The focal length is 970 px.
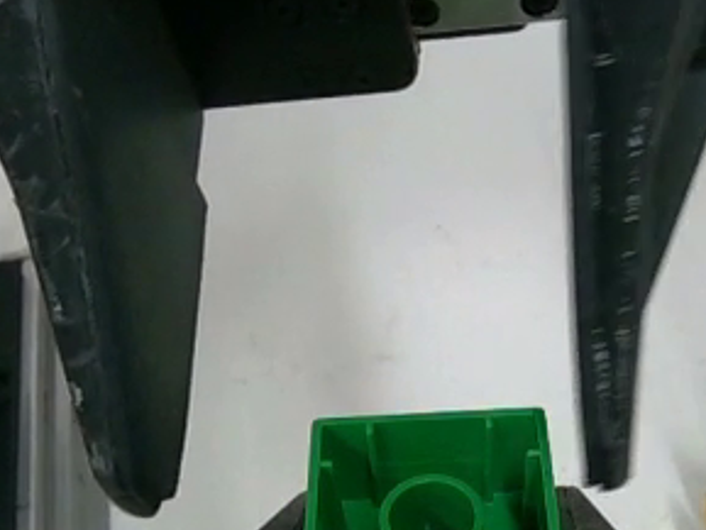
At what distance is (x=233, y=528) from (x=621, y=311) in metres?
0.42

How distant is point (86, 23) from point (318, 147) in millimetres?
534

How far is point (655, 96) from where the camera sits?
107 mm

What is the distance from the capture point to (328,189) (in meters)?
0.63

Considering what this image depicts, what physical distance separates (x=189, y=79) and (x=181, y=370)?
51 millimetres

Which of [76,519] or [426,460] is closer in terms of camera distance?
[426,460]

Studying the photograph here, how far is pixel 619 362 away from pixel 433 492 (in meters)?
0.03

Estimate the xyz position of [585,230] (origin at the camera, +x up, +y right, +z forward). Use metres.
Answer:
(0.004, 0.026, 0.109)

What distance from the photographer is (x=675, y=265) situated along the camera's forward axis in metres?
0.54

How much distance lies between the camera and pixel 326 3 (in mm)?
158

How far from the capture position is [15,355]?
594 mm

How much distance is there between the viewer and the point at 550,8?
0.537 feet

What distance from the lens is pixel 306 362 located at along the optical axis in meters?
0.55

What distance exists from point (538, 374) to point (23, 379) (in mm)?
297

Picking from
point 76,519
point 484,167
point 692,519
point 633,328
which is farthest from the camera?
point 484,167

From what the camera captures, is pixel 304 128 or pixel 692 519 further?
pixel 304 128

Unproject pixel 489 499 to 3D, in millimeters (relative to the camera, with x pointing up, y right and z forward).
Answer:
(-33, 19, 134)

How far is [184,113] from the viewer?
15.5cm

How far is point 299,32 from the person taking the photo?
16.2 centimetres

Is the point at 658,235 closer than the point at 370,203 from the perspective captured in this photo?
Yes

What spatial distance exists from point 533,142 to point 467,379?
0.18 metres

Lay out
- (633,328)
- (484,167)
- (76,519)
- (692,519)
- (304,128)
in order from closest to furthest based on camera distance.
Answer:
(633,328), (692,519), (76,519), (484,167), (304,128)

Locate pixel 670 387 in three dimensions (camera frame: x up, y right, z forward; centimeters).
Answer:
(-6.3, 16.7, 48.9)
